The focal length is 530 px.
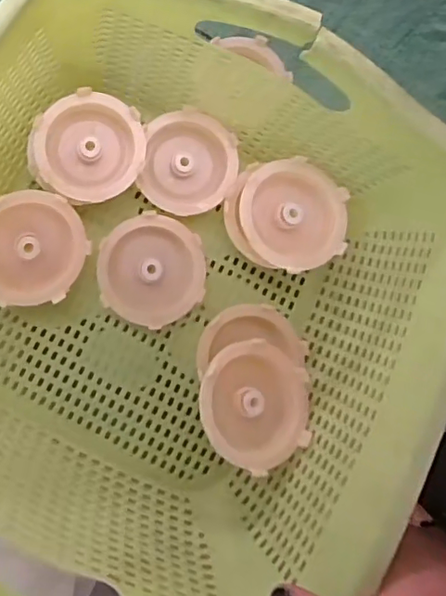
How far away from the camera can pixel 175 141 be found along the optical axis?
0.303 metres

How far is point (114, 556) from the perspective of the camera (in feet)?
0.871

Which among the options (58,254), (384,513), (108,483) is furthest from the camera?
(108,483)

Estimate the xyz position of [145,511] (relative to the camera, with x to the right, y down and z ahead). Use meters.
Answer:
(-0.043, 0.104, 0.303)

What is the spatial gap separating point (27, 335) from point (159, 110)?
0.150 meters

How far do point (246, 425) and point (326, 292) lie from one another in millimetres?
88

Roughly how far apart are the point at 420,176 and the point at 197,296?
0.126 m

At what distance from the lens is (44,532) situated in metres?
0.251

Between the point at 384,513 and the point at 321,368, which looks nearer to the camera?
the point at 384,513

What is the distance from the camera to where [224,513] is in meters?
0.318

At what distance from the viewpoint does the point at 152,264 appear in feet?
0.980

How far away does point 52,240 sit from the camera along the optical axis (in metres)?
0.273

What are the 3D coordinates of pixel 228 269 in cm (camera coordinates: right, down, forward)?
(0.1, -1.9, 32.1)

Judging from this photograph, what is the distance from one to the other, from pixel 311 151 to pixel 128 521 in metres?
0.212

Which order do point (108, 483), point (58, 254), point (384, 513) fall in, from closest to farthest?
1. point (384, 513)
2. point (58, 254)
3. point (108, 483)

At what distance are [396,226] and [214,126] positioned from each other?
10.9cm

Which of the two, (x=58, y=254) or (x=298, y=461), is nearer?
(x=58, y=254)

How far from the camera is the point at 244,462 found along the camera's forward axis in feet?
0.958

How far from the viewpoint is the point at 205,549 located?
30.3 cm

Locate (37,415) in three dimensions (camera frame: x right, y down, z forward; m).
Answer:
(-0.103, 0.062, 0.301)

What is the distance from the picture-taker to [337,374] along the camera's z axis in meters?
0.307

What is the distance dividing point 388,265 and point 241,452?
4.73 inches

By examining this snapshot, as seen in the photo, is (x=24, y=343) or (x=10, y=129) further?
(x=24, y=343)
